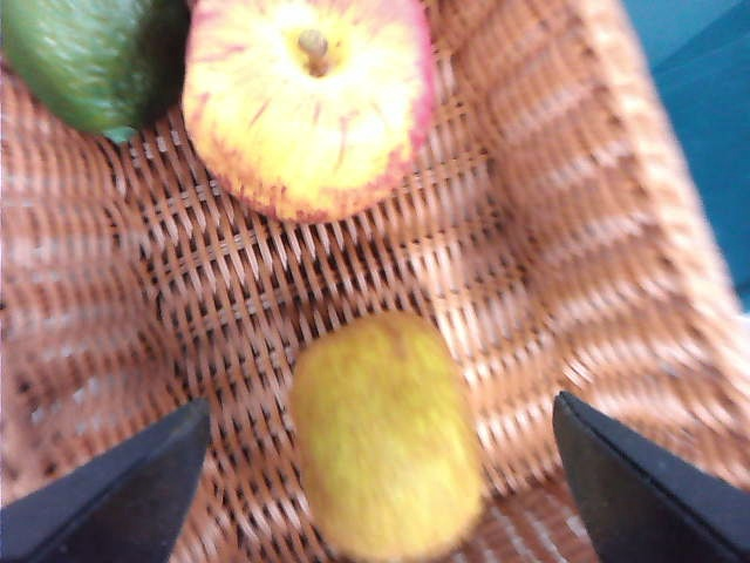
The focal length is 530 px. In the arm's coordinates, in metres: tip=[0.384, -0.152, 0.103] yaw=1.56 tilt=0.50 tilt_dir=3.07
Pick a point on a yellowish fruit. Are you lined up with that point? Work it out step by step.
Yellowish fruit: pixel (386, 435)
Where the gripper would land: (386, 404)
Gap right in the picture ~ 0.000 m
Gap up in the picture ~ -0.008 m
Picture right, in the arm's axes = (cos(yaw), sin(yaw)) = (cos(1.56), sin(1.56)) = (0.011, 1.000)
Picture up, in the arm's axes = (-sin(yaw), cos(yaw)) = (-1.000, 0.011)
Move = gap right * picture right + gap up * picture up = 0.000 * (0.011, 1.000) + (-0.008) * (-1.000, 0.011) = (0.008, 0.000) m
Target = tip + move = (0.384, -0.152) + (0.008, 0.000) = (0.392, -0.152) m
Distance to move = sqrt(0.008**2 + 0.000**2) = 0.008 m
Lined up (within 0.02 m)? 0.008 < 0.02, so yes
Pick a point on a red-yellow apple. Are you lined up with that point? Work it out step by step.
Red-yellow apple: pixel (307, 99)
Where the gripper would land: (386, 404)
Gap right in the picture ~ -0.019 m
Gap up in the picture ~ 0.074 m
Picture right, in the arm's axes = (cos(yaw), sin(yaw)) = (cos(1.56), sin(1.56)) = (0.011, 1.000)
Picture up, in the arm's axes = (-sin(yaw), cos(yaw)) = (-1.000, 0.011)
Move = gap right * picture right + gap up * picture up = -0.019 * (0.011, 1.000) + 0.074 * (-1.000, 0.011) = (-0.074, -0.018) m
Target = tip + move = (0.384, -0.152) + (-0.074, -0.018) = (0.310, -0.170) m
Distance to move = sqrt((-0.074)**2 + (-0.018)**2) = 0.076 m
Lined up (within 0.02 m)? 0.076 >= 0.02, so no
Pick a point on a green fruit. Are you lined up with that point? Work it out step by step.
Green fruit: pixel (88, 60)
Where the gripper would land: (386, 404)
Gap right in the picture ~ -0.082 m
Gap up in the picture ~ 0.094 m
Picture right, in the arm's axes = (cos(yaw), sin(yaw)) = (cos(1.56), sin(1.56)) = (0.011, 1.000)
Picture up, in the arm's axes = (-sin(yaw), cos(yaw)) = (-1.000, 0.011)
Move = gap right * picture right + gap up * picture up = -0.082 * (0.011, 1.000) + 0.094 * (-1.000, 0.011) = (-0.095, -0.081) m
Target = tip + move = (0.384, -0.152) + (-0.095, -0.081) = (0.289, -0.233) m
Distance to move = sqrt((-0.095)**2 + (-0.081)**2) = 0.125 m
Lined up (within 0.02 m)? 0.125 >= 0.02, so no
